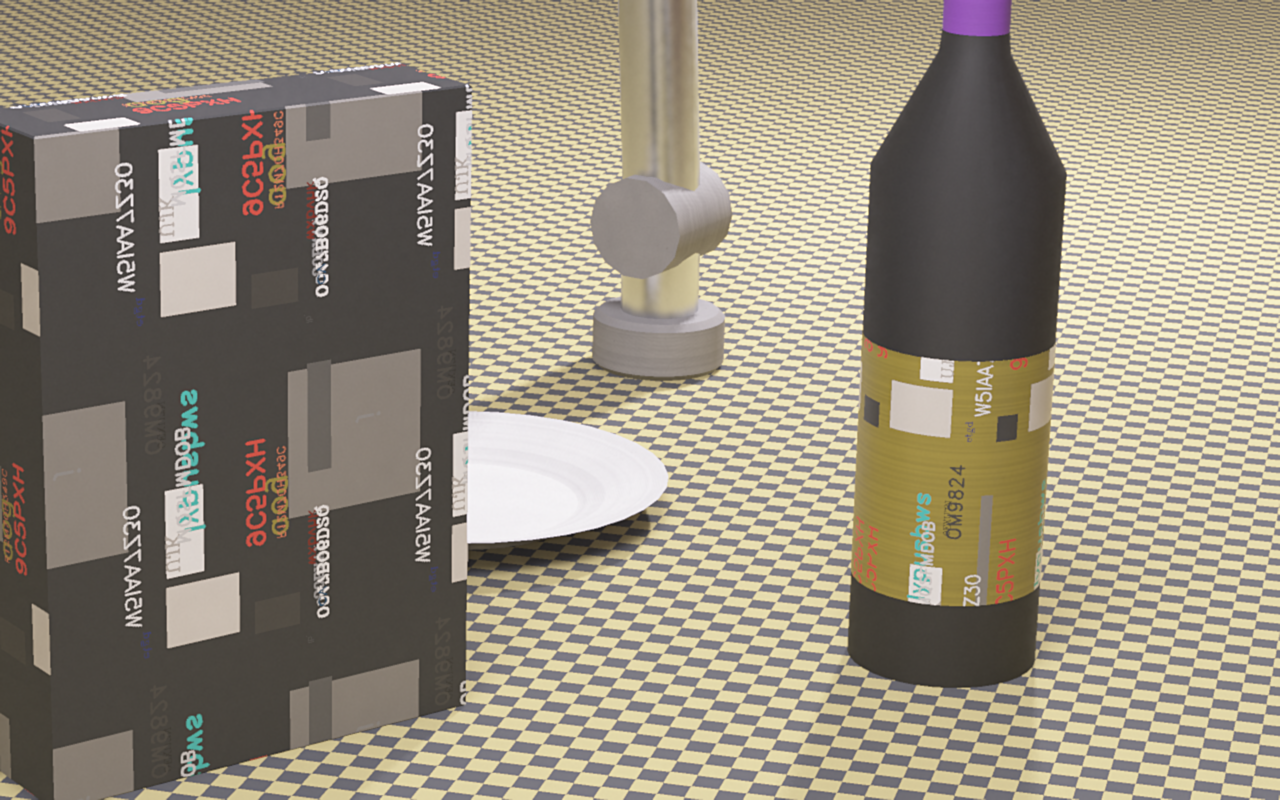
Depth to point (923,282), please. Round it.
Roughly 5 feet from the viewpoint.
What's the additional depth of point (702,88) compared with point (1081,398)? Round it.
Point (702,88) is 3 feet farther back.
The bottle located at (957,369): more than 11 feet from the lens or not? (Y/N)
N.
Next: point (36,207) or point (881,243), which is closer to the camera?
Point (36,207), it seems.
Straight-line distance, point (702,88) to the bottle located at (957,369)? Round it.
Approximately 5 feet.
